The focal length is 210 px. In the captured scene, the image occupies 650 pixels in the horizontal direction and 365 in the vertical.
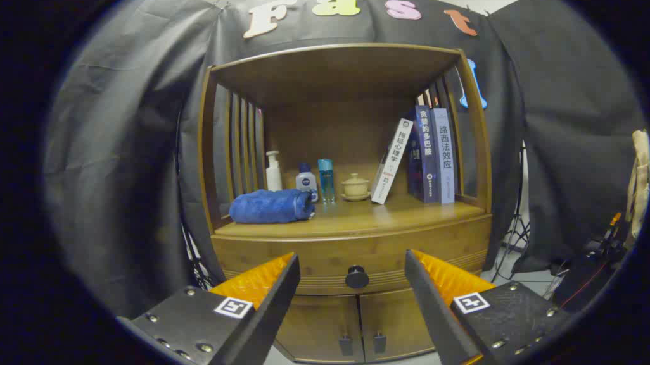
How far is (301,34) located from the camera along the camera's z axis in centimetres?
66.2

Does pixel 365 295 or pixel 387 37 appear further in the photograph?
pixel 387 37

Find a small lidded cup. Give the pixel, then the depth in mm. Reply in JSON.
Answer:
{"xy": [355, 186], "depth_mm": 566}

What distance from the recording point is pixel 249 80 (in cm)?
40.9

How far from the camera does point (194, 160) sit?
67.8 centimetres

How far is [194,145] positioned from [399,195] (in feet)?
2.50

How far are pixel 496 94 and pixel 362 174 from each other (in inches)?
31.68

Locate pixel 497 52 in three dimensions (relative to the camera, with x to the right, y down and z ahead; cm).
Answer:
(91.8, -83.3, 59.6)

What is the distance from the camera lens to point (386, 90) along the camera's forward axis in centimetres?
54.2

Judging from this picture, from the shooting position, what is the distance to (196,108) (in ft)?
2.19

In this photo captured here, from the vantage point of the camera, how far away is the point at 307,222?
0.40 m

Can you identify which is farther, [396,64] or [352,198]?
[352,198]

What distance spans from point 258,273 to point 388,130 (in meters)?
0.65

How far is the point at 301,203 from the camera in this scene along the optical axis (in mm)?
404

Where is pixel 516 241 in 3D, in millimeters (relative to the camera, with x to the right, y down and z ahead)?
(1219, 474, 859)

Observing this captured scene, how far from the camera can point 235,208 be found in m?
0.40

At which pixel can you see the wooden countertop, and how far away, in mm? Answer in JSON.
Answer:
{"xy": [386, 217], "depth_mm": 382}

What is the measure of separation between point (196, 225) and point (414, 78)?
36.53 inches

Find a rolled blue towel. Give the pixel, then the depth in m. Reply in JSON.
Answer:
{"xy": [272, 206], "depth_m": 0.398}

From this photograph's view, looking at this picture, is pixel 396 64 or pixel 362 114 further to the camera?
pixel 362 114
